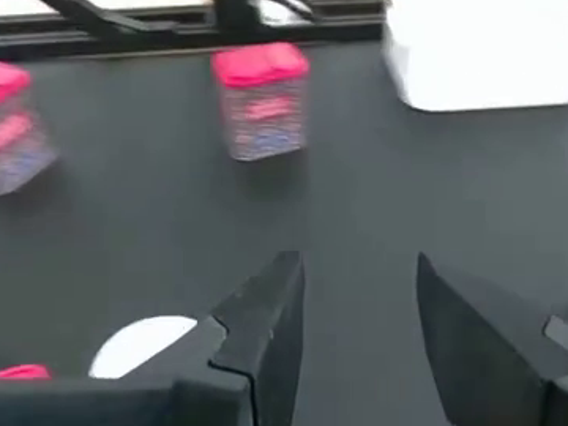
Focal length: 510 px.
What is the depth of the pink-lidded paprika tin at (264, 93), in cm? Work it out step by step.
Real size ≈ 9.0 cm
Endpoints: (256, 46), (276, 153)
Size in the image = sqrt((276 - 256)^2 + (153 - 46)^2) = 109 px
Depth = focal length * real size / size in the image = 510 * 9.0 / 109 = 42.1 cm
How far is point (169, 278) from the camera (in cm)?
35.1
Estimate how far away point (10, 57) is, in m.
0.557
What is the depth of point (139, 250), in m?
0.369
